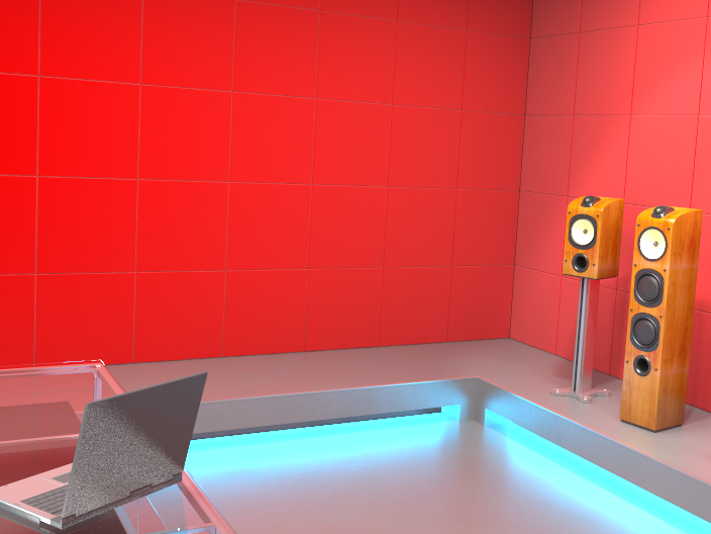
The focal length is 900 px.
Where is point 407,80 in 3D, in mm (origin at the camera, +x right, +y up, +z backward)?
(318, 1139, -5428)

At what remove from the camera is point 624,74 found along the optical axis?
196 inches

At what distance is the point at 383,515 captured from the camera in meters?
3.72

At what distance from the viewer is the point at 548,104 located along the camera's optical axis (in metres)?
5.61

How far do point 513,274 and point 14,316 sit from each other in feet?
10.2

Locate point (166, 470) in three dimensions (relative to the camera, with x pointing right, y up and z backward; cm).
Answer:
(-43, -47, -211)

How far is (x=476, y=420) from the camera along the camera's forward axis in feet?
16.5

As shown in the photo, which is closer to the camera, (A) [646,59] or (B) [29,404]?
(B) [29,404]

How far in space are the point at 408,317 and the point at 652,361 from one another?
1.89 meters

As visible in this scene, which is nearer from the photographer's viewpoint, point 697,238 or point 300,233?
point 697,238

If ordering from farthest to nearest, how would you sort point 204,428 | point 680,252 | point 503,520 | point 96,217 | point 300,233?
point 300,233 > point 96,217 > point 204,428 > point 680,252 > point 503,520

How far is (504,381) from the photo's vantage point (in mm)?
4919

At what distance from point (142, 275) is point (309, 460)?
1.41 meters

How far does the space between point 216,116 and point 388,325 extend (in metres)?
1.68

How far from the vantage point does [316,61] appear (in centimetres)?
516

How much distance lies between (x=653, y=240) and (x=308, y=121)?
2.11 meters

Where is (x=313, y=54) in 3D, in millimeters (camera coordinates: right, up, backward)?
(-241, 1225, -5140)

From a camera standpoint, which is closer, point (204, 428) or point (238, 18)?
point (204, 428)

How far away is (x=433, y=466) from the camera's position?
14.1 feet

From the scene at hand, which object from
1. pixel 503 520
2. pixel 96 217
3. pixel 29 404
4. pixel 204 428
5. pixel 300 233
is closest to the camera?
pixel 29 404

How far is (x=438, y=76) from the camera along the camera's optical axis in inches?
217

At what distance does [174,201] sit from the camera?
4925 millimetres

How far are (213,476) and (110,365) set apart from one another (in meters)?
1.15
